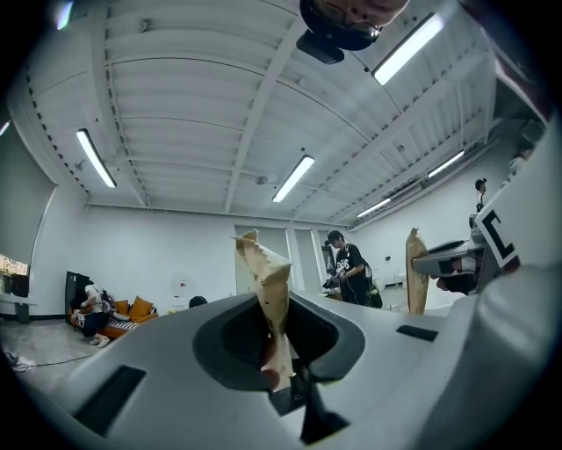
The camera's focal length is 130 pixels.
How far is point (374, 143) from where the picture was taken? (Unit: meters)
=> Roughly 1.65 meters
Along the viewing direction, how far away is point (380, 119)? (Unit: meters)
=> Roughly 1.32 meters
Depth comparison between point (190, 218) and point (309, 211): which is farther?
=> Point (309, 211)
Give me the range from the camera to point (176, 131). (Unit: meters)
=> Roughly 1.21 meters
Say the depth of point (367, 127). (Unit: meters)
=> Roughly 1.48 meters
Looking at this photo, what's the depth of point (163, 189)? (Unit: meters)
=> Roughly 2.06 meters
